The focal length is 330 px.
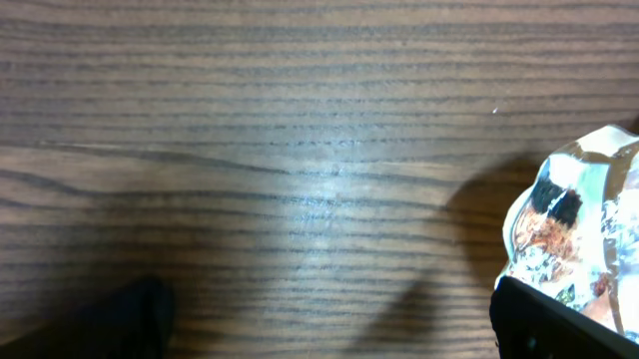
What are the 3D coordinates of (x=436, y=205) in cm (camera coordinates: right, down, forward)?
(4.5, 1.0, 12.5)

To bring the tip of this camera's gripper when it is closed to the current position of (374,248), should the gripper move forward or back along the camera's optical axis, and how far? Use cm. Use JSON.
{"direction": "forward", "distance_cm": 2.2}

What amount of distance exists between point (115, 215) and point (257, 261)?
46 millimetres

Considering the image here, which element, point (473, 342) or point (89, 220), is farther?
point (473, 342)

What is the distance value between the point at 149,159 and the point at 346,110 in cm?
7.1

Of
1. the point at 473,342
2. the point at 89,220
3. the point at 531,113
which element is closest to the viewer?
the point at 89,220

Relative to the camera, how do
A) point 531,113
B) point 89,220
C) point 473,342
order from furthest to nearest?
point 531,113
point 473,342
point 89,220

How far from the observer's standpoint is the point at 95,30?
106 mm

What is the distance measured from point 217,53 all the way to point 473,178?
10.9 centimetres

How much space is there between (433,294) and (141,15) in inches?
5.67

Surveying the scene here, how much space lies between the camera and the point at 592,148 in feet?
0.367

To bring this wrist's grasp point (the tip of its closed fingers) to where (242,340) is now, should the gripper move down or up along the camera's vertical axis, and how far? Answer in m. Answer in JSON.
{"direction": "down", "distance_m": 0.017}

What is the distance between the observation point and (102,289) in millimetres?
96

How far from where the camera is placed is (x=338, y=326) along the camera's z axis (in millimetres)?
110

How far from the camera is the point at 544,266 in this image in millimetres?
111

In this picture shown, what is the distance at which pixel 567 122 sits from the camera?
14.6cm

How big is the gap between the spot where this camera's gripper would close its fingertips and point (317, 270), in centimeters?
1.6

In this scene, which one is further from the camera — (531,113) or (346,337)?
(531,113)

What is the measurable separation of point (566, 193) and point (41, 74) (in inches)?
6.96

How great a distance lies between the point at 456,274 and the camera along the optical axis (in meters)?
0.123

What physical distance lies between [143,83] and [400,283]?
0.371 ft

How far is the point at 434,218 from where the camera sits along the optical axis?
0.408ft

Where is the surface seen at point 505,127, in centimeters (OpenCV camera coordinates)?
(7.9, -2.3, 13.8)

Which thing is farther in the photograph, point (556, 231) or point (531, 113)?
point (531, 113)

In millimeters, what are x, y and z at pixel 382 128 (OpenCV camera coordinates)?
(24, -20, 125)

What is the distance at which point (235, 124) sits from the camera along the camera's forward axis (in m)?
0.112

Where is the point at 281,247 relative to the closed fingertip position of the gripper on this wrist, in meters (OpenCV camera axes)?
(-0.012, -0.011, 0.015)
